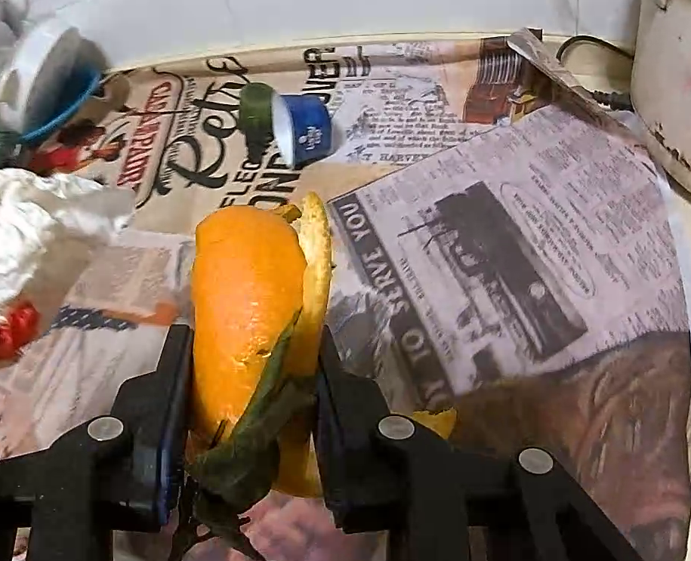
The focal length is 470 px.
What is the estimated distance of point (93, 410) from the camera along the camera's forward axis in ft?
1.053

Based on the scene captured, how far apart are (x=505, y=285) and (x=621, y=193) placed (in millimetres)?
159

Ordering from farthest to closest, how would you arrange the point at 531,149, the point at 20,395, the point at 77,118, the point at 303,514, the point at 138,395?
the point at 77,118 → the point at 531,149 → the point at 20,395 → the point at 303,514 → the point at 138,395

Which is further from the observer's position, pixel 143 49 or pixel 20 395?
pixel 143 49

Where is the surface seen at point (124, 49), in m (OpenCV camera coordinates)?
(-0.320, -0.346, 0.574)

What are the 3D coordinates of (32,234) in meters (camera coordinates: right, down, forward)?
(-0.109, -0.014, 0.135)

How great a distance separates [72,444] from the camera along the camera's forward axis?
0.219 ft

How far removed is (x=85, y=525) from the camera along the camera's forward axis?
2.03 inches

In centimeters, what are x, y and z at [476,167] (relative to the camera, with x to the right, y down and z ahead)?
(12.5, -10.0, 41.5)

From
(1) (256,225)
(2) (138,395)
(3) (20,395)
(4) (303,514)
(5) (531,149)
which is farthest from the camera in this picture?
(5) (531,149)

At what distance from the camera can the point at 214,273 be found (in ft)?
0.331

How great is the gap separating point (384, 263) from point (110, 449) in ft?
1.021

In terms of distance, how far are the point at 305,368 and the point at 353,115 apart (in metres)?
0.442

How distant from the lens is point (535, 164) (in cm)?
40.6

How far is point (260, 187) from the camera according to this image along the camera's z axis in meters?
0.442

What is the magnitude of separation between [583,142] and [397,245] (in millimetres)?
232

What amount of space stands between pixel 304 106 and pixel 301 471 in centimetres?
36.6

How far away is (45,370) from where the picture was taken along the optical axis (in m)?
0.346

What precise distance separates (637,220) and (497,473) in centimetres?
36.8

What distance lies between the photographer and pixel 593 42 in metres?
0.444

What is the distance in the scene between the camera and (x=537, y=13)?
0.444 metres

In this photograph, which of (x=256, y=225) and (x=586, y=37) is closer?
(x=256, y=225)

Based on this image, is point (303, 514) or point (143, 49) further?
point (143, 49)
